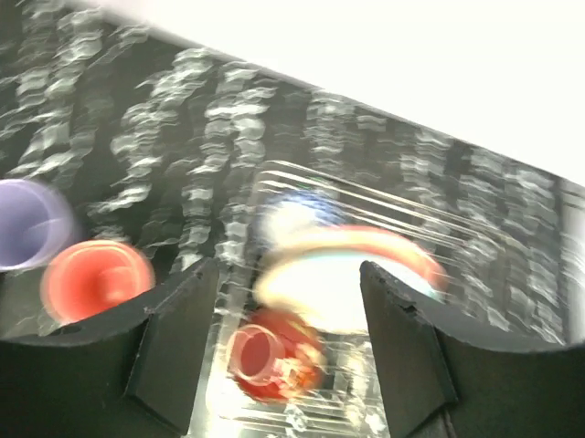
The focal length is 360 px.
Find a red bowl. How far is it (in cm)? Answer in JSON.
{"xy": [277, 359], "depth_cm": 38.3}
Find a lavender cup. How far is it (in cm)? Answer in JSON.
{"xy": [37, 223], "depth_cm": 36.6}
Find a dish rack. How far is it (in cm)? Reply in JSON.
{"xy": [344, 408], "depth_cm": 52.6}
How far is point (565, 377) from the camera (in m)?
0.044
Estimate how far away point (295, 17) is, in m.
0.480
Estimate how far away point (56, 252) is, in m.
0.344
